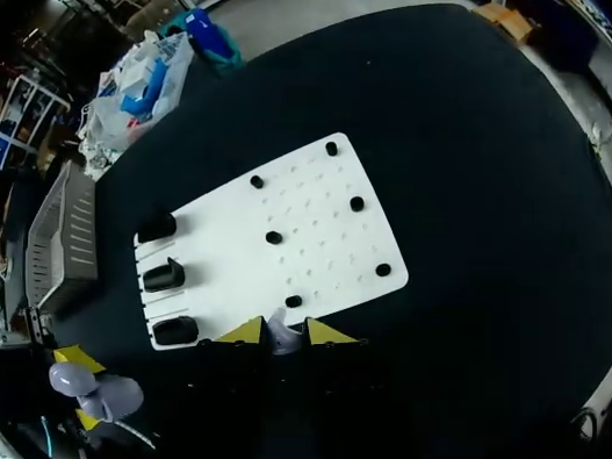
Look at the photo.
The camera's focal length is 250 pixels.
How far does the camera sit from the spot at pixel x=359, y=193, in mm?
218 mm
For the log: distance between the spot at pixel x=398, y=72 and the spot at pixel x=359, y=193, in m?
0.174 m
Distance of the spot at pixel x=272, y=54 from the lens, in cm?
29.8 cm
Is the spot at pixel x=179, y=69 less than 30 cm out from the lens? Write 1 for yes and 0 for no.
0
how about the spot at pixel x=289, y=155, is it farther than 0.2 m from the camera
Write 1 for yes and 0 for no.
1
